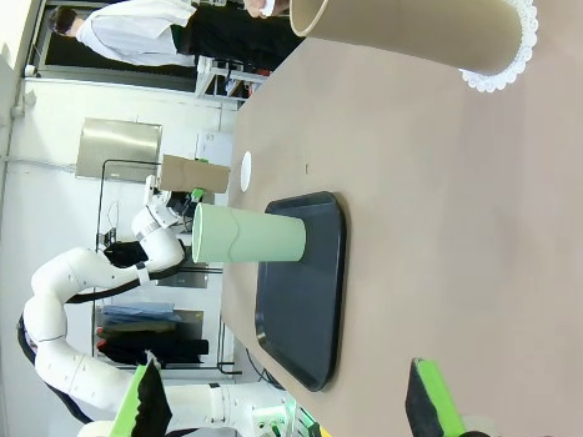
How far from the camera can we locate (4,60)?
3362mm

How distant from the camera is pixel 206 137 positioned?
4504mm

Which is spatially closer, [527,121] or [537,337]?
[537,337]

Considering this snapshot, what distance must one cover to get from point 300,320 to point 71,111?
422.4cm

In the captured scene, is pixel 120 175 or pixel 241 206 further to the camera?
pixel 120 175

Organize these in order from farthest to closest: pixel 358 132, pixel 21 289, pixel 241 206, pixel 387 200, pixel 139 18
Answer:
1. pixel 21 289
2. pixel 139 18
3. pixel 241 206
4. pixel 358 132
5. pixel 387 200

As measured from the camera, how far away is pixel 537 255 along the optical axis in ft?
0.896

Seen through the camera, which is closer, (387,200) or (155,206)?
(387,200)

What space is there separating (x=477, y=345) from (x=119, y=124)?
443.4cm

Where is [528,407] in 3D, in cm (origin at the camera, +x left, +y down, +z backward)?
(-16.1, 12.5, -25.8)

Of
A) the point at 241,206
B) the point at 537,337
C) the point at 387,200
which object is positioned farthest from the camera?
the point at 241,206

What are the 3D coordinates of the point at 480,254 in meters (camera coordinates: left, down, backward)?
(-0.145, 0.026, -0.328)

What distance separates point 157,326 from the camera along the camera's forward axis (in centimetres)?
412.8

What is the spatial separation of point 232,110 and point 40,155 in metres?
2.011

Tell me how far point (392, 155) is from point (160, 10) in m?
2.159

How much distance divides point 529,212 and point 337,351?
32.5 centimetres

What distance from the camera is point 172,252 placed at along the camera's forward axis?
1195 millimetres

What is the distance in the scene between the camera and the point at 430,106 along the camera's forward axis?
0.403m

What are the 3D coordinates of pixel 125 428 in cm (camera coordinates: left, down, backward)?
(4.4, 5.5, -10.5)

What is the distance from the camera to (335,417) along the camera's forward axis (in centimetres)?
52.2

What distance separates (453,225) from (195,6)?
2.342m

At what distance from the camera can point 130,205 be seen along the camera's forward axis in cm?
419.0

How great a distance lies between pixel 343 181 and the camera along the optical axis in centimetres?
56.7
